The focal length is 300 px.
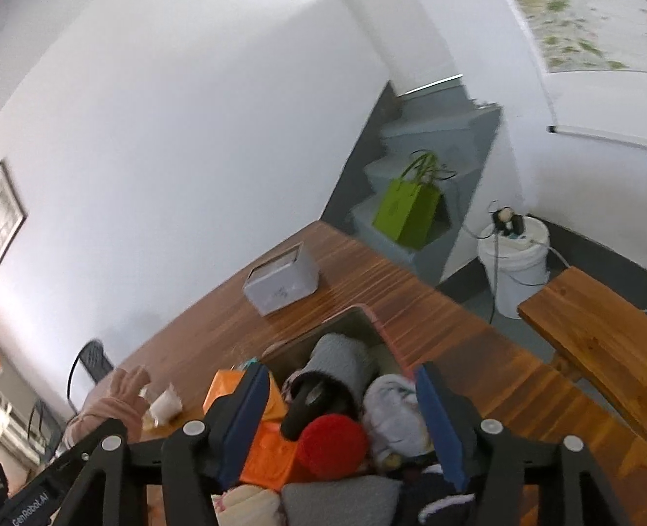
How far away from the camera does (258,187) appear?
1830mm

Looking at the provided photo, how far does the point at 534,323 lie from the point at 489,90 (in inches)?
39.59

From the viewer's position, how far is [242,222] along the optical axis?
1881mm

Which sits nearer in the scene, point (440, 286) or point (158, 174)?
point (440, 286)

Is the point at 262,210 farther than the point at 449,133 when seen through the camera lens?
Yes

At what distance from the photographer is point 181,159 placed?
165.8 cm

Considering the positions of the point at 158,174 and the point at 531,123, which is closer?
the point at 531,123

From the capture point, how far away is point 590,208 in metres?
0.771

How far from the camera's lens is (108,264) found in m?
1.744

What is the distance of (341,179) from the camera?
192.1 cm

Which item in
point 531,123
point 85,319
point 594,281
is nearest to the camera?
point 594,281

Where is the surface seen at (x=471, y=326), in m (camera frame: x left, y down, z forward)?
(-0.139, 0.058, 0.254)

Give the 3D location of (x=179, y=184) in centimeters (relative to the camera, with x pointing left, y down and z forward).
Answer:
(91.5, -51.3, 170.7)

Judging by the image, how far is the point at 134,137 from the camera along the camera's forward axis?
152.4 centimetres

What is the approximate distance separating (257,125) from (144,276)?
126.1 centimetres

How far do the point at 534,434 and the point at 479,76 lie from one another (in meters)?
1.340

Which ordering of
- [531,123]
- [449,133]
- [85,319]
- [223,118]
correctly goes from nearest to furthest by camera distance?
[531,123] → [449,133] → [223,118] → [85,319]

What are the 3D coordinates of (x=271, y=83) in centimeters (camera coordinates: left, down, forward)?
(33.4, -111.9, 161.4)

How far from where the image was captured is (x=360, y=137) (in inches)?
72.71

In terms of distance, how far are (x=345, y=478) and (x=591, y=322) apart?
24.38 inches

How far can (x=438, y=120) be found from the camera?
1255 millimetres

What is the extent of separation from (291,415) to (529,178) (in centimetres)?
134.5

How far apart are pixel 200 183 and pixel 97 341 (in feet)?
4.391
